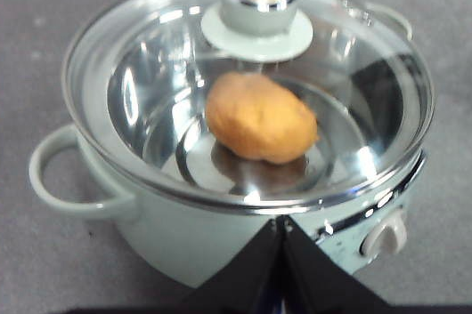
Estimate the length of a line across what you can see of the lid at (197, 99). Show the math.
True size ≈ 23.3 cm
Endpoints: (73, 116), (426, 69)
Size in pixels = √((426 - 73)² + (116 - 69)²) = 356 px
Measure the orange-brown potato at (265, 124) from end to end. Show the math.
True size ≈ 9.5 cm
Endpoints: (214, 85), (303, 153)
Size in pixels = √((303 - 214)² + (153 - 85)²) = 112 px
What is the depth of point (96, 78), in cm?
27.1
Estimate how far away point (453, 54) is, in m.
0.535
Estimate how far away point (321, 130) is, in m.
0.369
